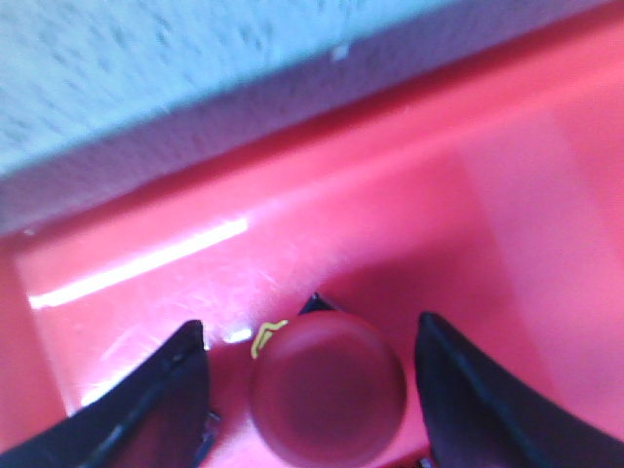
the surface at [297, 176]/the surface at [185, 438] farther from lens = the surface at [297, 176]
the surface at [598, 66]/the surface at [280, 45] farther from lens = the surface at [598, 66]
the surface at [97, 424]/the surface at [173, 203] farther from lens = the surface at [173, 203]
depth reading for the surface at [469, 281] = 19 centimetres
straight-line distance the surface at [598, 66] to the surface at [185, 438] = 20 centimetres
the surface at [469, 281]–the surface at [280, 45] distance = 12 centimetres
